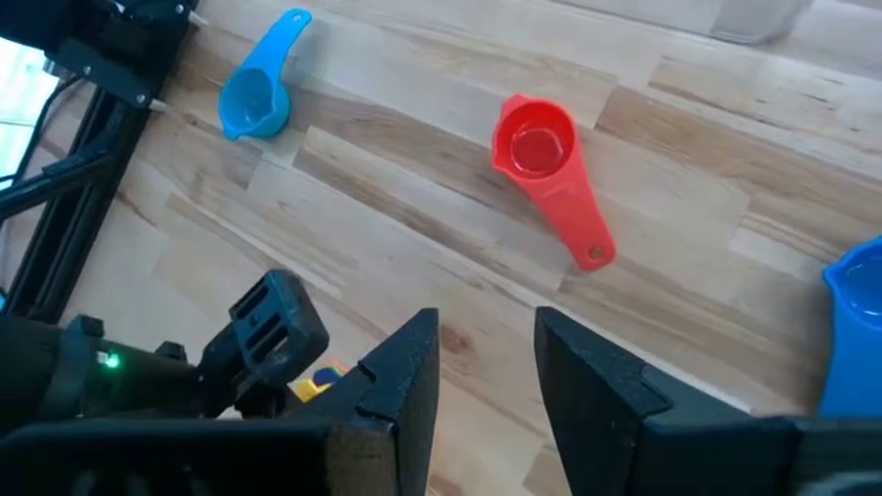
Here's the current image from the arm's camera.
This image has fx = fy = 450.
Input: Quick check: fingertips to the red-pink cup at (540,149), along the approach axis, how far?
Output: Around 10.0 in.
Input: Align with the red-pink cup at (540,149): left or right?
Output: Right.
